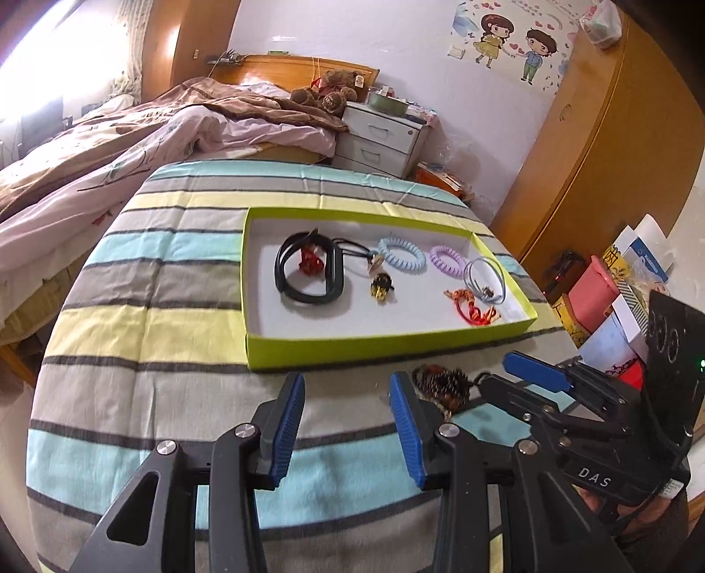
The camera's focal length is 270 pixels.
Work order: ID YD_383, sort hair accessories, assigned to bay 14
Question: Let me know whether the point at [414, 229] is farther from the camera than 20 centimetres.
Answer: yes

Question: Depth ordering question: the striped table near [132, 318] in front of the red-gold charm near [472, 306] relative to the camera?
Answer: yes

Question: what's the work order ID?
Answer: YD_383

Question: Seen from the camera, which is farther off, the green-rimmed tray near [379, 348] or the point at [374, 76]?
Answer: the point at [374, 76]

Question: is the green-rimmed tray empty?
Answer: No, it has several bands and small charms in it.

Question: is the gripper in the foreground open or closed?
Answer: The foreground gripper is open.

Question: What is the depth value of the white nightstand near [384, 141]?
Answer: 114.7 centimetres

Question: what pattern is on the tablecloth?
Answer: Multicolored stripes

